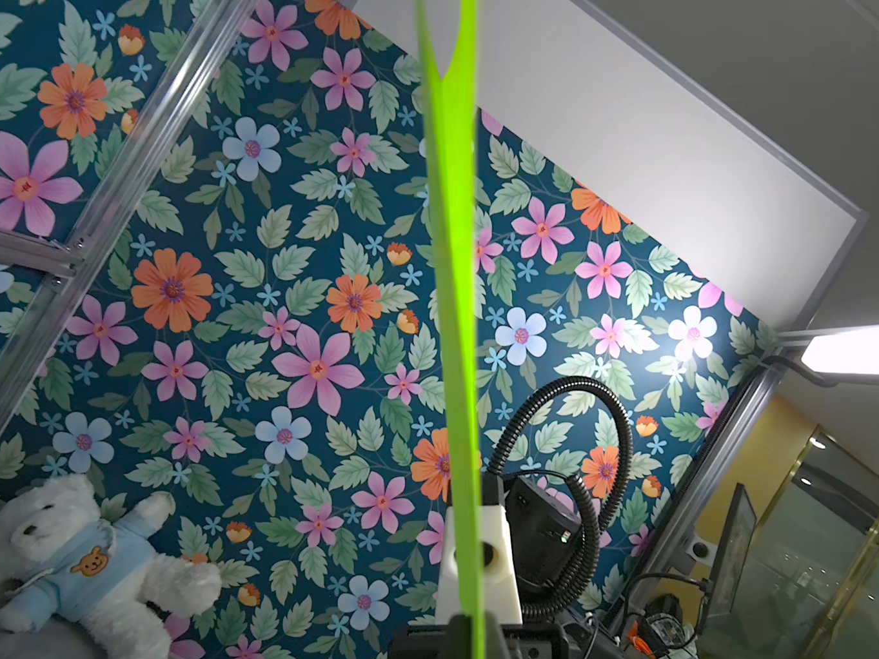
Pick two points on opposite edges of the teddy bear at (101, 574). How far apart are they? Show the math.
True span ≈ 26.9 cm
Endpoints: (11, 500), (163, 625)
Apparent span = √((163 − 11)² + (625 − 500)²) = 197 px
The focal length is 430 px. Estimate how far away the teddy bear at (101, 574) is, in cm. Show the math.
Depth = focal length × true span ÷ apparent span = 430 × 26.9 ÷ 197 = 58.7 cm
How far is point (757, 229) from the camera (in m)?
0.761
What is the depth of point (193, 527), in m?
0.714
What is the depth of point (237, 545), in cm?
72.4
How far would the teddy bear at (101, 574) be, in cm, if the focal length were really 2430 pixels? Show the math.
Depth = focal length × true span ÷ apparent span = 2430 × 26.9 ÷ 197 = 331.8 cm
